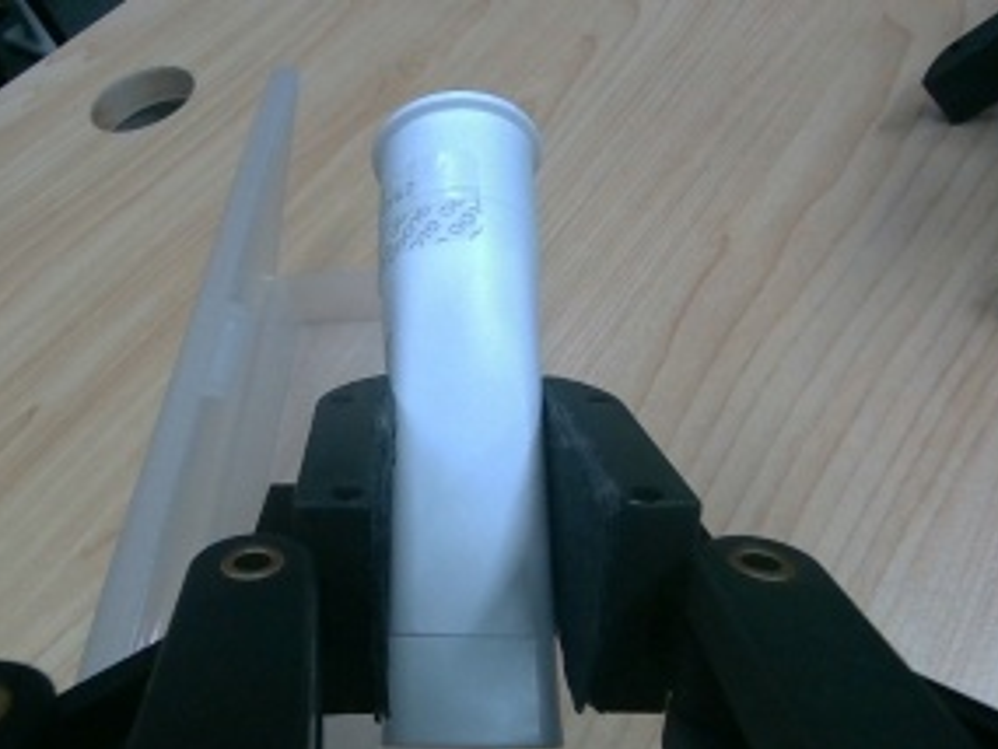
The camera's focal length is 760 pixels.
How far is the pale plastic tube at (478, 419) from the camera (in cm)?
10.1
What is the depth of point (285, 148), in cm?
16.5
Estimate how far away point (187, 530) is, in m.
0.117
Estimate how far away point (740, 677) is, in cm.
6.2
